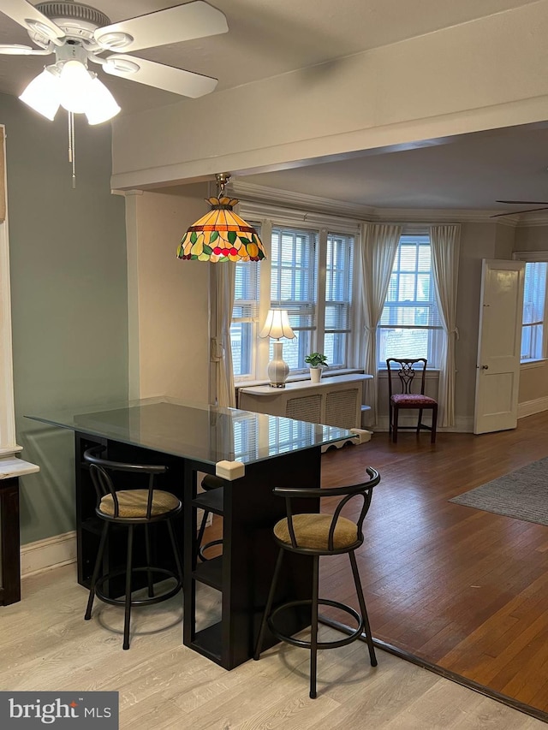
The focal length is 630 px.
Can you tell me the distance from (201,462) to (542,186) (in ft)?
15.1

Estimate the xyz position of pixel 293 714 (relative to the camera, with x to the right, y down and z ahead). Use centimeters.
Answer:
(7, 133, 242)

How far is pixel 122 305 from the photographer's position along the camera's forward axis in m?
3.92

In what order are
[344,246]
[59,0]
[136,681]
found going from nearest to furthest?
[59,0], [136,681], [344,246]

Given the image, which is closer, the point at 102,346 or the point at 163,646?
the point at 163,646

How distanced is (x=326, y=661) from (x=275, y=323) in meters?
3.40

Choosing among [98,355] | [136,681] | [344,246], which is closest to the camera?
[136,681]

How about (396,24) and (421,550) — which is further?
(421,550)

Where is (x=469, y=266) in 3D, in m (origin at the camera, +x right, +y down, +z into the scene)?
(2.28, -1.15, 7.38)

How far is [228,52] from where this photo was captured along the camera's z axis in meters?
2.60

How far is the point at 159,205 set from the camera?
3.94 m

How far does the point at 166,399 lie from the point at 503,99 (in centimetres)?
251

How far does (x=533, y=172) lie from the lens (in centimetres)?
505

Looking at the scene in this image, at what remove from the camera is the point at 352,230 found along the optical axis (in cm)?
698

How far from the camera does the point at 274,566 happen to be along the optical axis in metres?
2.89

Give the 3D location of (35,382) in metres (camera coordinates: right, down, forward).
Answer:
(-1.34, 0.10, 3.55)

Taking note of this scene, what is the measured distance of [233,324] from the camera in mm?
5727

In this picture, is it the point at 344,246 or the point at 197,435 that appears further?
the point at 344,246

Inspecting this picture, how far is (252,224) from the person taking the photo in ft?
19.1

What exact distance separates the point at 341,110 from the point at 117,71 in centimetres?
94

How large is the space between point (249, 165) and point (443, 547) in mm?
2689

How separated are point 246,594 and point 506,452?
15.3ft

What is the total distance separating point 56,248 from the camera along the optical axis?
141 inches
